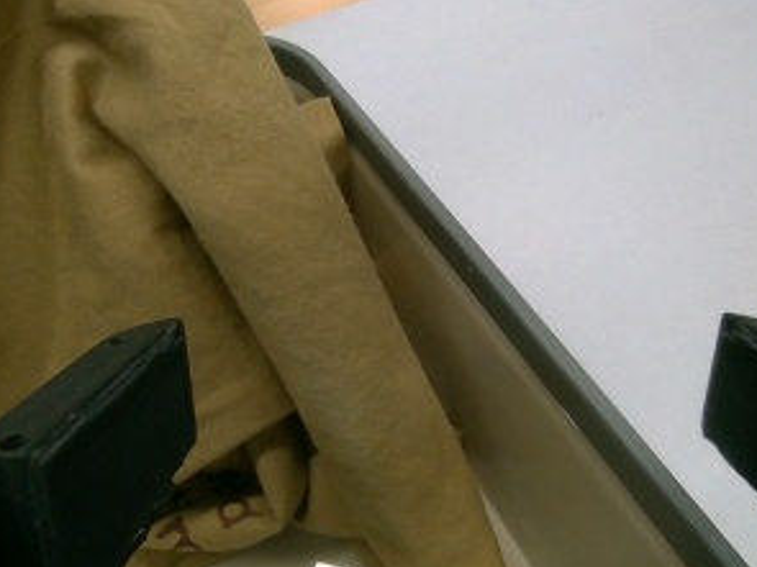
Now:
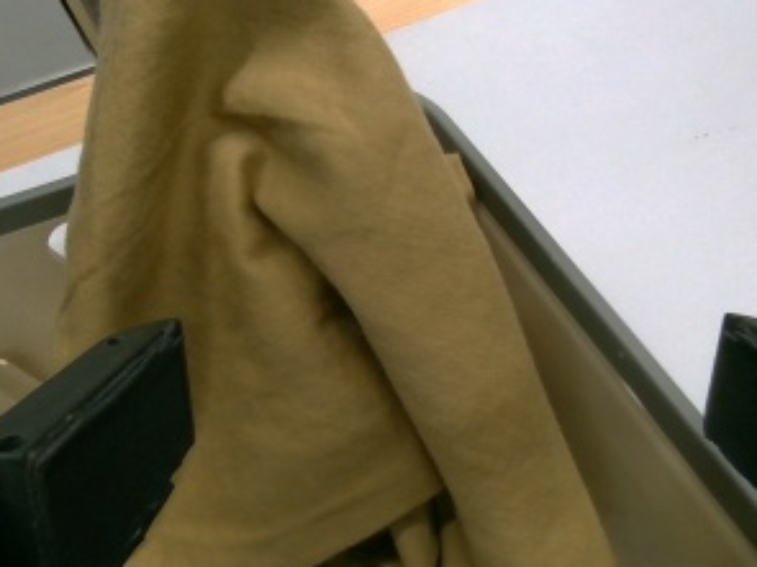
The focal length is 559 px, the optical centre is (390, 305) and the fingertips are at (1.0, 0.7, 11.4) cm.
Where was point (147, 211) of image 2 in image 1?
out of view
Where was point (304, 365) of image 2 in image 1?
[140, 270]
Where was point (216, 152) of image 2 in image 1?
[50, 59]
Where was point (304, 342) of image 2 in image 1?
[140, 247]
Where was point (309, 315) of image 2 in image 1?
[146, 221]
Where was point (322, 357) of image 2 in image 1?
[160, 263]
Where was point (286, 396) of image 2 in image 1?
[124, 304]
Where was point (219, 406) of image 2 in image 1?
[65, 326]
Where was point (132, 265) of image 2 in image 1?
out of view
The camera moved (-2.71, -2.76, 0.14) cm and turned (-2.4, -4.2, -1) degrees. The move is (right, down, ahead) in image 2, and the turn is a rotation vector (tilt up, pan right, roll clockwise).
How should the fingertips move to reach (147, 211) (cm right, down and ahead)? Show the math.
In image 1: out of view, so can't triangulate
Depth by eye ≈ 12.2 cm
Right of the camera = (x − centre x) × depth ÷ focal length = (147 − 390) × 12.2 ÷ 559 = -5.3 cm
Down from the camera = (y − centre y) × depth ÷ focal length = (211 − 305) × 12.2 ÷ 559 = -2.1 cm
Offset = (right, down, depth) − fingertips = (-5.3, -2.1, 12.2) − (1.0, 0.7, 11.4) = (-6.3, -2.8, 0.8) cm
Between the fingers? no
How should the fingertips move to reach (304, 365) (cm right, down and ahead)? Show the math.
In image 1: (140, 270)
Lens distortion: small
With the camera's turn undone = (140, 270) rotated by (2.4, 4.2, 1) degrees = (188, 244)
Shift in y = 244 − 365 = -121 px
Pixels from centre = 244 − 305 = -61 px
Depth = (focal length × move down − pixels from centre × move ahead) ÷ shift = (559 × (-2.76) − (-61) × 0.14) ÷ (-121) = (-1542.84 − (-8.54)) ÷ (-121) = -1534.3 ÷ (-121) = 12.7 cm
Right of the camera = (x − centre x) × depth ÷ focal length = (304 − 390) × 12.7 ÷ 559 = -2.0 cm
Down from the camera = (y − centre y) × depth ÷ focal length = (365 − 305) × 12.7 ÷ 559 = 1.4 cm
Offset = (right, down, depth) − fingertips = (-2.0, 1.4, 12.7) − (1.0, 0.7, 11.4) = (-3.0, 0.7, 1.3) cm
Between the fingers? maybe
